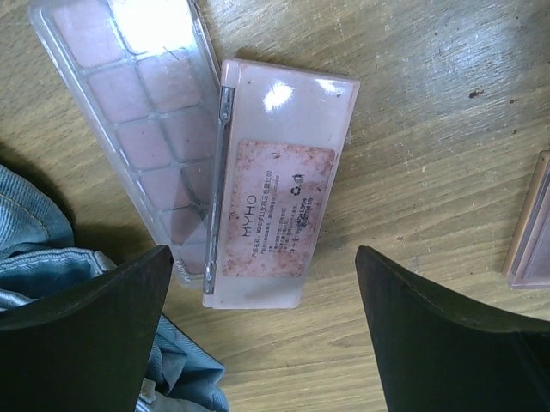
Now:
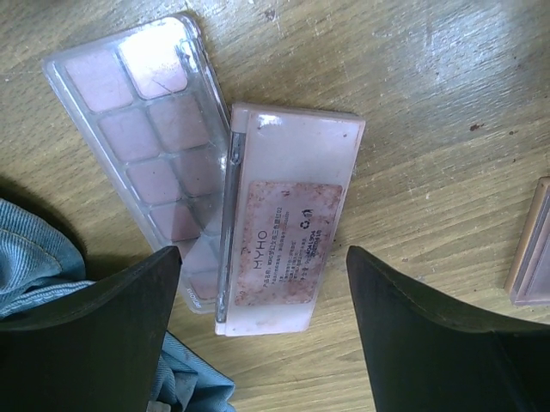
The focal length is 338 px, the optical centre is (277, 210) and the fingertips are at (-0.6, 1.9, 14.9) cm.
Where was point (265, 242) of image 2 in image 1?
[254, 208]
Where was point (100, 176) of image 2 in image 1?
[90, 139]
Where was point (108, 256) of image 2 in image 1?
[97, 226]
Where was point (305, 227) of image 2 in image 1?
[296, 194]
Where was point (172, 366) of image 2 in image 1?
[160, 344]
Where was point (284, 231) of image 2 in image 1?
[274, 197]
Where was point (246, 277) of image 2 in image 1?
[234, 245]
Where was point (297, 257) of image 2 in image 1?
[287, 225]
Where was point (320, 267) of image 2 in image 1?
[311, 238]
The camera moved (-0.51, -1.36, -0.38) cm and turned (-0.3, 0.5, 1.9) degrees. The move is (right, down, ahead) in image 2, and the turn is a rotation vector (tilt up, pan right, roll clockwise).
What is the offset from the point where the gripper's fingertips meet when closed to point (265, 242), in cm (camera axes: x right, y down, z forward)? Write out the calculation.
Match in image 1: (254, 208)
Lens distortion: small
Corrected for the turn = (254, 208) rotated by (0.3, -0.5, -1.9) degrees = (251, 207)
Disparity in y = 207 - 242 = -35 px
Pixels from centre = 207 - 210 = -3 px
Depth = (focal length * move down - pixels from centre * move ahead) / disparity = (338 * (-1.36) - (-3) * (-0.38)) / (-35) = (-459.68 - 1.14) / (-35) = -460.82 / (-35) = 13.2 cm
Right of the camera = (x - centre x) * depth / focal length = (265 - 277) * 13.2 / 338 = -0.5 cm
Down from the camera = (y - centre y) * depth / focal length = (242 - 210) * 13.2 / 338 = 1.2 cm
Offset = (right, down, depth) - fingertips = (-0.5, 1.2, 13.2) - (-0.6, 1.9, 14.9) = (0.1, -0.7, -1.7) cm
Between the fingers? maybe
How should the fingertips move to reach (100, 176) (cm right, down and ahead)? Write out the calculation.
Match in image 1: (90, 139)
Lens distortion: small
Corrected for the turn = (90, 139) rotated by (0.3, -0.5, -1.9) degrees = (84, 143)
Disparity in y = 143 - 176 = -33 px
Pixels from centre = 143 - 210 = -67 px
Depth = (focal length * move down - pixels from centre * move ahead) / disparity = (338 * (-1.36) - (-67) * (-0.38)) / (-33) = (-459.68 - 25.46) / (-33) = -485.14 / (-33) = 14.7 cm
Right of the camera = (x - centre x) * depth / focal length = (100 - 277) * 14.7 / 338 = -7.7 cm
Down from the camera = (y - centre y) * depth / focal length = (176 - 210) * 14.7 / 338 = -1.5 cm
Offset = (right, down, depth) - fingertips = (-7.7, -1.5, 14.7) - (-0.6, 1.9, 14.9) = (-7.1, -3.4, -0.2) cm
Between the fingers? no
